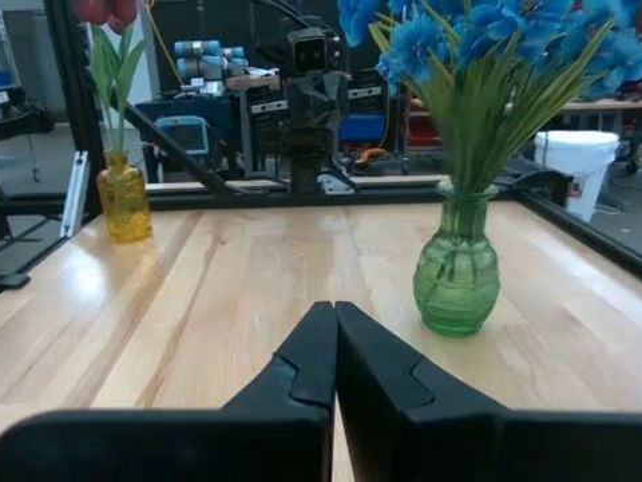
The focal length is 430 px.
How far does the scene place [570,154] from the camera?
8.338 ft

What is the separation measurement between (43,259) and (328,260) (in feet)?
1.274

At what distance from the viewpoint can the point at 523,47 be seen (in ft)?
0.812

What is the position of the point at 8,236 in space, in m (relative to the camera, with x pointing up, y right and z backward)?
(0.033, -2.158, -2.832)

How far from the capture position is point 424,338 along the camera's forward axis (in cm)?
39.5

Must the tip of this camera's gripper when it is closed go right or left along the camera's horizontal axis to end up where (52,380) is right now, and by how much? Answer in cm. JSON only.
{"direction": "left", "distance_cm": 22.5}

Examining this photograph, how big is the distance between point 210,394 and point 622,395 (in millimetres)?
307

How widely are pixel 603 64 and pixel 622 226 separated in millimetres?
3198

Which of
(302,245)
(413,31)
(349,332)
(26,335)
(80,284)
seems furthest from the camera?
(302,245)

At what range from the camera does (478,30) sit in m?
0.253

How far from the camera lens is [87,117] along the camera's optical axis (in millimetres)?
670

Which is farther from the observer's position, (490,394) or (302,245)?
(302,245)

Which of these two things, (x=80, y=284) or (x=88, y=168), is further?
(x=88, y=168)

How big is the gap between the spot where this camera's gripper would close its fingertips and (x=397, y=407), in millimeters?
49

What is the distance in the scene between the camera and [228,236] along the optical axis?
24.85 inches

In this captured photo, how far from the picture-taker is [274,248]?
1.943ft

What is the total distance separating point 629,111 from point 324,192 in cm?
337.2

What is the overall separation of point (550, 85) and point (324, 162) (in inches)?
18.99

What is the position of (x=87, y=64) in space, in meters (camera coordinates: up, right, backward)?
(0.275, -0.366, -0.651)

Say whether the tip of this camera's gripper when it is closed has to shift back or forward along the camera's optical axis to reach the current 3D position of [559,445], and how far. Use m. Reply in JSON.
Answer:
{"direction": "back", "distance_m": 0.073}

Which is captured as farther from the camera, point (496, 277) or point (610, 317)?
point (610, 317)

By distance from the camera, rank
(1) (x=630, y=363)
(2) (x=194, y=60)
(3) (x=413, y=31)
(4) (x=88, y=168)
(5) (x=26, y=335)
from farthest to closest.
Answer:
(2) (x=194, y=60) → (4) (x=88, y=168) → (5) (x=26, y=335) → (1) (x=630, y=363) → (3) (x=413, y=31)

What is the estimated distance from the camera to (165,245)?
601 mm

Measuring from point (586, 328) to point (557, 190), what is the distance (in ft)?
1.398

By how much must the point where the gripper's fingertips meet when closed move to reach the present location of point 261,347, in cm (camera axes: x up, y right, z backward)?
(-7.6, -5.8, -27.3)

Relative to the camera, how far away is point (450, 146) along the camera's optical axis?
33.7 centimetres

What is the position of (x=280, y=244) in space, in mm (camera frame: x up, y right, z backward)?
(-5, -58, -602)
